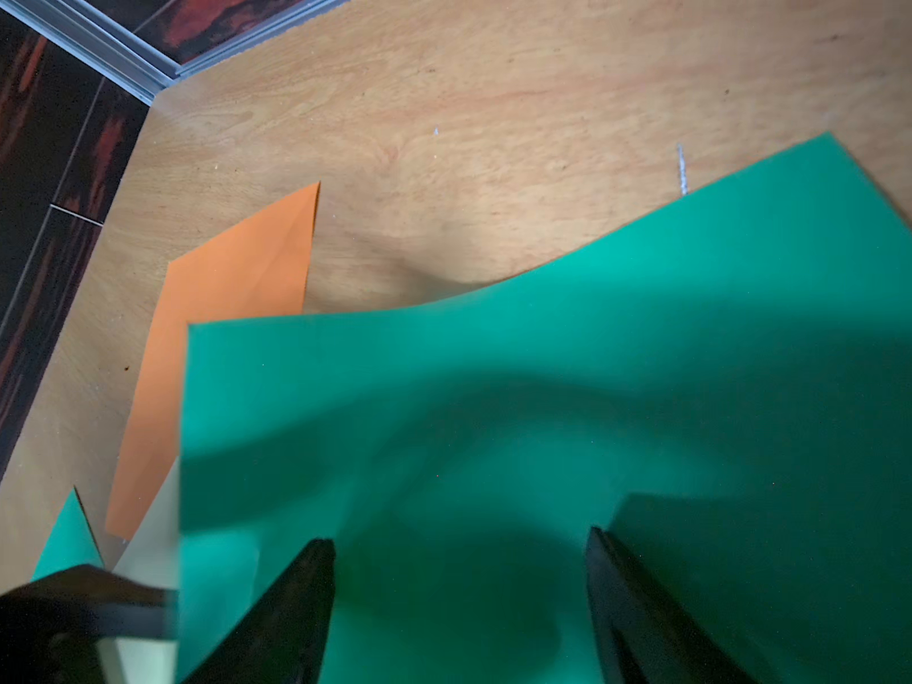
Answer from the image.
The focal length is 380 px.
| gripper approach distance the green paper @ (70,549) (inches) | 4.9 |
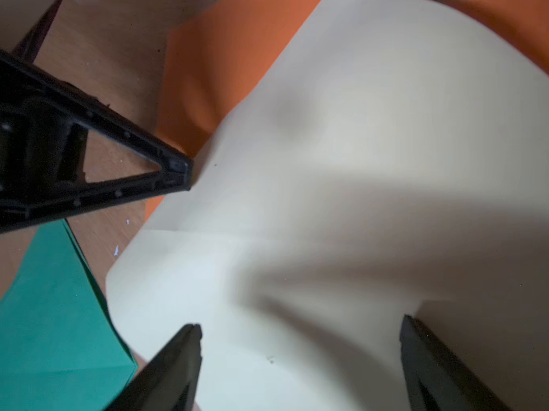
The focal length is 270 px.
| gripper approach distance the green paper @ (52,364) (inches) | 2.2 |
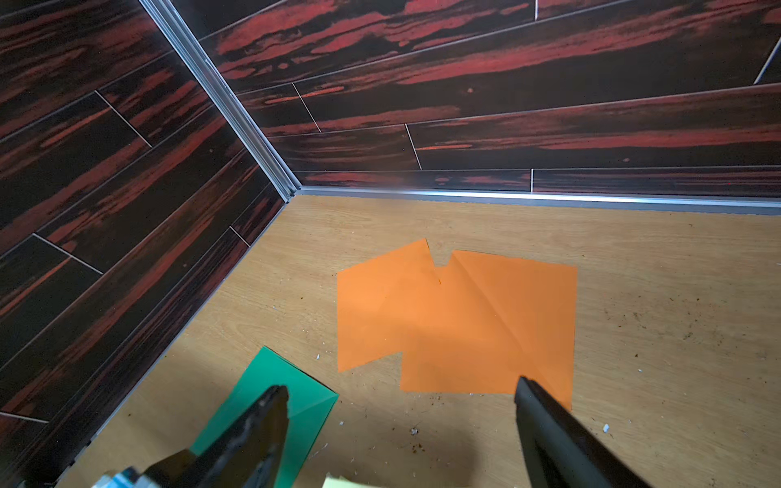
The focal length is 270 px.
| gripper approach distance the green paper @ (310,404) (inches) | 7.8 |
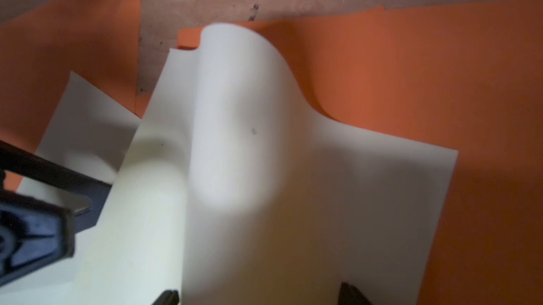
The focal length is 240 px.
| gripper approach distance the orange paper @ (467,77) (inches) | 1.5 |
